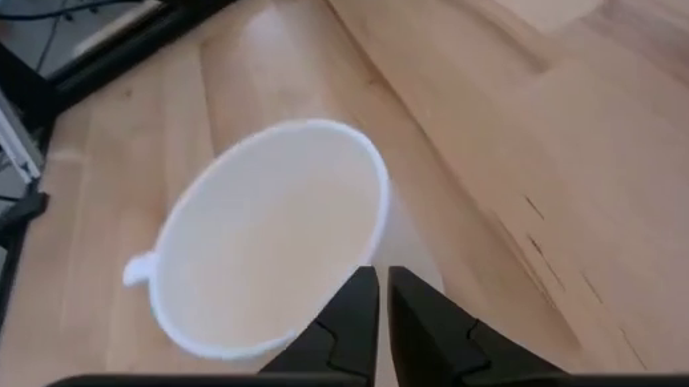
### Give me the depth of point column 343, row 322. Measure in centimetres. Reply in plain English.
From the viewpoint of this photo, point column 343, row 322 is 7.3 centimetres away.

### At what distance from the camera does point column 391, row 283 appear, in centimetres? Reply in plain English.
From the look of it, point column 391, row 283 is 9.7 centimetres from the camera.

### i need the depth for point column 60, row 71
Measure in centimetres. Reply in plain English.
Measured from the camera, point column 60, row 71 is 51.8 centimetres away.

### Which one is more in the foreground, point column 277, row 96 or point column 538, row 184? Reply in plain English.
Of the two, point column 277, row 96 and point column 538, row 184, the one nearest the camera is point column 538, row 184.

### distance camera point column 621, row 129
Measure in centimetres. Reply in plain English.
The scene depth at point column 621, row 129 is 20.7 centimetres.

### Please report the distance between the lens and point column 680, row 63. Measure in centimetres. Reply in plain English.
Seen from the camera, point column 680, row 63 lies at a depth of 21.5 centimetres.

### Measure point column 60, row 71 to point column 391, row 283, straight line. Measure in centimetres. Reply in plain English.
The distance separating point column 60, row 71 and point column 391, row 283 is roughly 57.2 centimetres.

